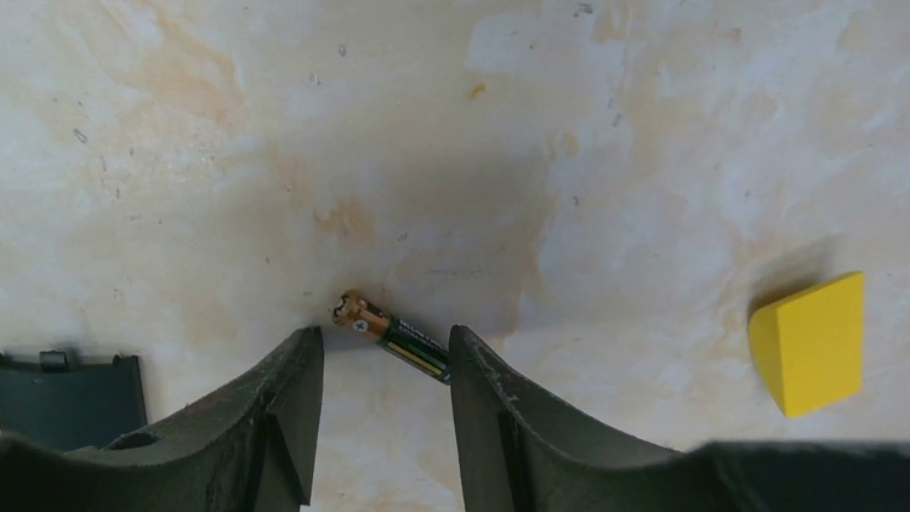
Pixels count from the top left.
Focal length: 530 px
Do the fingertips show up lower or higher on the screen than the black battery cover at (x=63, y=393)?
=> higher
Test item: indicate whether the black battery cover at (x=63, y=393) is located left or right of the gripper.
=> left
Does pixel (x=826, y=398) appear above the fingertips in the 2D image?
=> no
